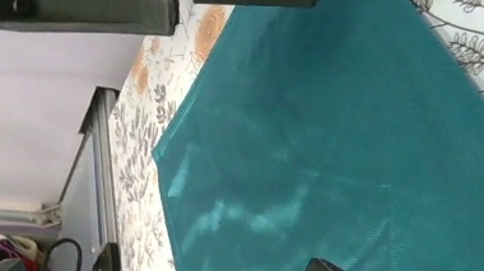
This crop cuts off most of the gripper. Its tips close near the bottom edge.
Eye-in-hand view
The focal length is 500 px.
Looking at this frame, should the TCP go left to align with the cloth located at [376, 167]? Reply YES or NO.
NO

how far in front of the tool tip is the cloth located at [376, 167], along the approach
approximately 63 mm

